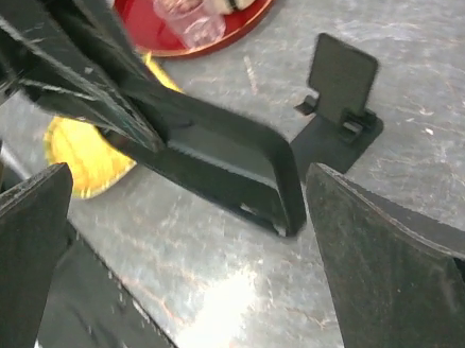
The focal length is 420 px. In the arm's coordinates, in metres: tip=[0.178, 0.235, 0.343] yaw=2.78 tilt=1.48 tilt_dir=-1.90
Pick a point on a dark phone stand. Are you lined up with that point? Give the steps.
Dark phone stand: pixel (342, 128)
Going straight down, the gripper lands at: (320, 313)
Error right in the image ~ 0.060 m
Error up in the image ~ 0.163 m
Image right, in the arm's axes = (cos(yaw), sin(yaw)) = (cos(2.78), sin(2.78)) = (-0.935, 0.354)
Image up, in the arm's axes = (-sin(yaw), cos(yaw)) = (-0.354, -0.935)
Move = error right * image right + error up * image up = 0.060 * (-0.935, 0.354) + 0.163 * (-0.354, -0.935) = (-0.114, -0.131) m
Goal = tip + move = (0.178, 0.235) + (-0.114, -0.131) = (0.064, 0.104) m
Length of the move = sqrt((-0.114)**2 + (-0.131)**2) = 0.174 m
Lined up (within 0.02 m)? 0.174 >= 0.02, so no
